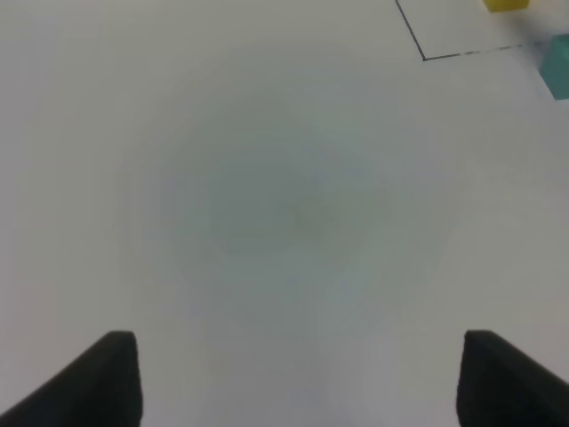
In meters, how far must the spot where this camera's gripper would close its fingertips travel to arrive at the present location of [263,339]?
0.240

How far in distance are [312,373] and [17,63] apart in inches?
15.68

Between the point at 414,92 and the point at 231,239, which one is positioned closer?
the point at 231,239

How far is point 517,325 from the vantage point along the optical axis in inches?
14.41

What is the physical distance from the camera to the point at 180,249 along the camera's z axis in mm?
397

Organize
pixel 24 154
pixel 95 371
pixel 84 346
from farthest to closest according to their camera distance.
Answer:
pixel 24 154, pixel 84 346, pixel 95 371

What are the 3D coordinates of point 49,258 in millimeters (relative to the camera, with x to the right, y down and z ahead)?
(-172, 30, 390)

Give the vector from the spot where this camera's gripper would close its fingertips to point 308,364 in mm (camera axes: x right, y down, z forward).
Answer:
(9, 65, 225)

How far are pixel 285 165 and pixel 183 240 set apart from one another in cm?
10.6

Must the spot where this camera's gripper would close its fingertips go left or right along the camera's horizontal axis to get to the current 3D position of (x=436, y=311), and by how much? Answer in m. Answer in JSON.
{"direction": "right", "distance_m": 0.097}

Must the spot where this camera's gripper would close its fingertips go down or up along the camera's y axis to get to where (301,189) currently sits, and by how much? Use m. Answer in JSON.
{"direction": "up", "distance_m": 0.052}

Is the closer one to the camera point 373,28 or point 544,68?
point 544,68

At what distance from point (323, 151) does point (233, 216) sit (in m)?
0.098

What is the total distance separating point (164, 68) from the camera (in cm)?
50.8

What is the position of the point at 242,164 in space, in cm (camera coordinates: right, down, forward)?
(-3.9, -4.4, 44.4)

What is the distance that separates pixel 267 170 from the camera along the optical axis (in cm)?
44.0

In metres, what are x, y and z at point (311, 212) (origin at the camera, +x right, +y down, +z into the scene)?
(0.017, -0.004, 0.417)

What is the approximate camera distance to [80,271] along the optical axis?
38.4cm

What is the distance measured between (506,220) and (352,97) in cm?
17.2

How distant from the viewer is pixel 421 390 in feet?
1.111

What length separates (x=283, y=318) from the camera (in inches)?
14.44

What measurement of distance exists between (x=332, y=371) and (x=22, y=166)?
0.966 feet

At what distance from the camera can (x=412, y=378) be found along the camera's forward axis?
1.130ft

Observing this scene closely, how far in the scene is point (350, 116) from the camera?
0.476 m

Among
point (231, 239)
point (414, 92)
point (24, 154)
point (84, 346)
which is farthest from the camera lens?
point (414, 92)

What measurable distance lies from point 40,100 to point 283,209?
0.245 metres

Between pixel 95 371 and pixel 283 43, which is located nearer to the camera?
pixel 95 371
